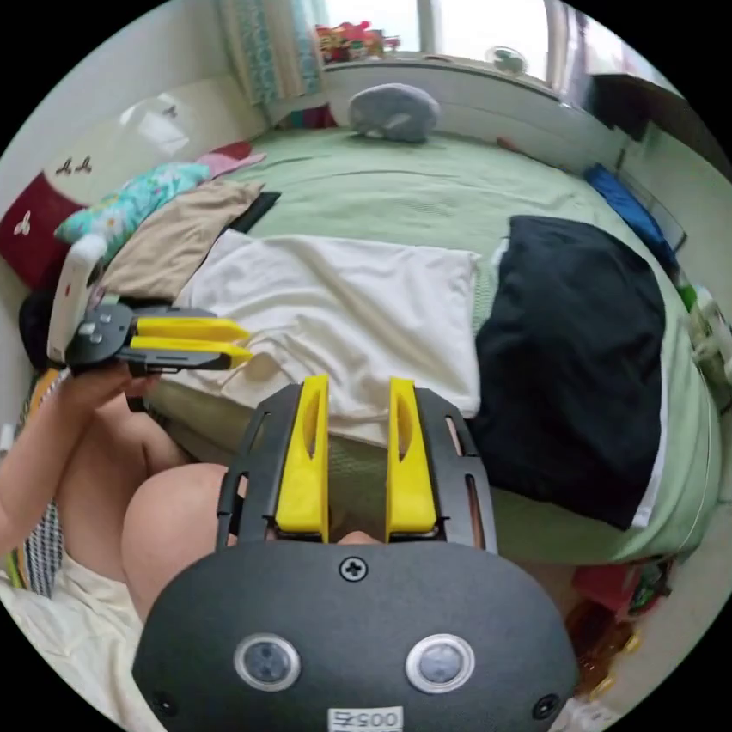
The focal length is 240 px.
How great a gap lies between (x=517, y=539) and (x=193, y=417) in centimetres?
52.4

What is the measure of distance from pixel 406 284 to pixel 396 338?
0.327ft

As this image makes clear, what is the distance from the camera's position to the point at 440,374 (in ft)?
0.83

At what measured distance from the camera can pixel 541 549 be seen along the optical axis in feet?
0.65

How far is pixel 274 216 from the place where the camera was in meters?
0.52

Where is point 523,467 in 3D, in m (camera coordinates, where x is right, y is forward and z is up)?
(0.159, 0.197, -0.098)

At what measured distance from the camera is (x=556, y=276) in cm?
25.0

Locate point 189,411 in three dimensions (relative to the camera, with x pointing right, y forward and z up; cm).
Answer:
(-30.9, 34.8, -7.4)

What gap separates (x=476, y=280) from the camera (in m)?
0.36

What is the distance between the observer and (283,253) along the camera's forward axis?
0.44 m

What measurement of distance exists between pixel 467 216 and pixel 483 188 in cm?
22.8

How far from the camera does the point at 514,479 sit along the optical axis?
19.7 cm

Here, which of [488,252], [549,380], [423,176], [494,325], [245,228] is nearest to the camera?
[549,380]

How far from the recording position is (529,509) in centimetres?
21.6

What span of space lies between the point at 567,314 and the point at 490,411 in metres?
0.16

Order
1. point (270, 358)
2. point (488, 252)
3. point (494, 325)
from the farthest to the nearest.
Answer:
point (488, 252) → point (270, 358) → point (494, 325)

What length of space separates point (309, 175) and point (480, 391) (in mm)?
831

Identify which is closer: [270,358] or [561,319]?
[561,319]

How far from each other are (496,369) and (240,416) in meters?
0.33

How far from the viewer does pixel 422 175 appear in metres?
0.61

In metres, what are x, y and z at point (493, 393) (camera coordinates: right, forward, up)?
(0.129, 0.223, -0.025)

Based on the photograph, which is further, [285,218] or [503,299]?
[285,218]
